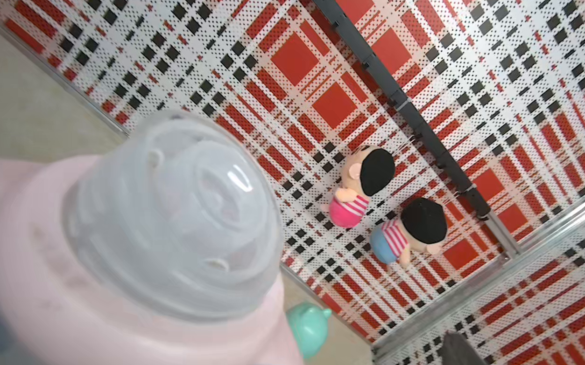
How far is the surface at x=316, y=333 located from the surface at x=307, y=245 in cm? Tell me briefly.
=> Roughly 38.3 cm.
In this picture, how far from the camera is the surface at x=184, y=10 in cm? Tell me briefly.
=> Roughly 63.5 cm from the viewpoint.
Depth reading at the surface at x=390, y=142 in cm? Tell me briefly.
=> About 66.9 cm from the camera.
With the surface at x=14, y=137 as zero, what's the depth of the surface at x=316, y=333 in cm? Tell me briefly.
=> Looks like -11.9 cm.
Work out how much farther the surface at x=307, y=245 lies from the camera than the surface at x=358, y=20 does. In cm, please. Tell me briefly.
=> The surface at x=307, y=245 is farther by 23.6 cm.
